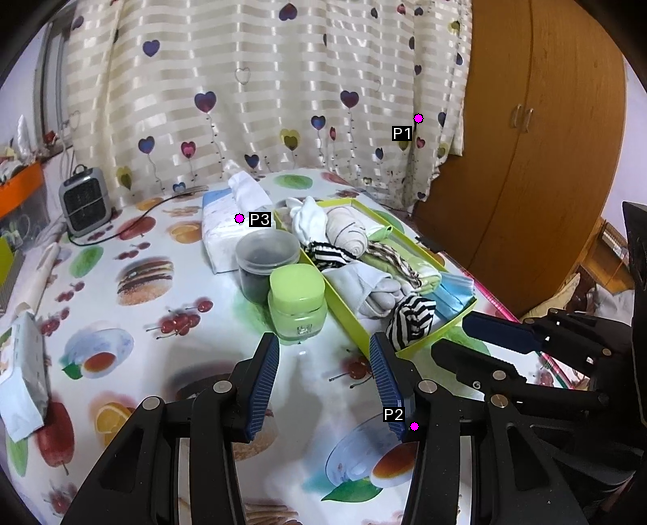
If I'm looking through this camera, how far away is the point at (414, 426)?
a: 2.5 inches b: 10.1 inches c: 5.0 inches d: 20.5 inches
a

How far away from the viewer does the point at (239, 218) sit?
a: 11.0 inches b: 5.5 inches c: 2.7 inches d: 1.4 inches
a

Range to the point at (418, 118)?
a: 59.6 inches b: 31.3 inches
b

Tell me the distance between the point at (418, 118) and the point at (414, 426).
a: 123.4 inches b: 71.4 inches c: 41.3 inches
c

